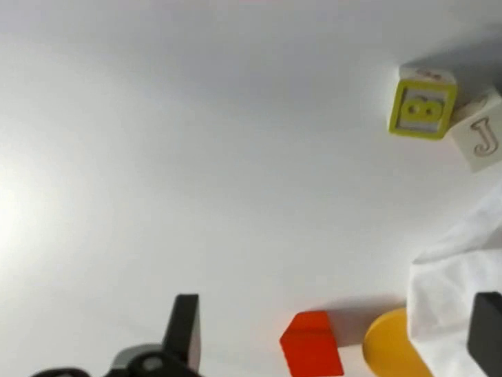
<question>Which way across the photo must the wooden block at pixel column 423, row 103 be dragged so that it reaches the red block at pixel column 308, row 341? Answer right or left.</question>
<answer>left</answer>
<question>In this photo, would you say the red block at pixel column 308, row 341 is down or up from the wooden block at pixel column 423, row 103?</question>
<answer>down</answer>
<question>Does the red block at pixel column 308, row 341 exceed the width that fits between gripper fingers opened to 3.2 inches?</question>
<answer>nope</answer>
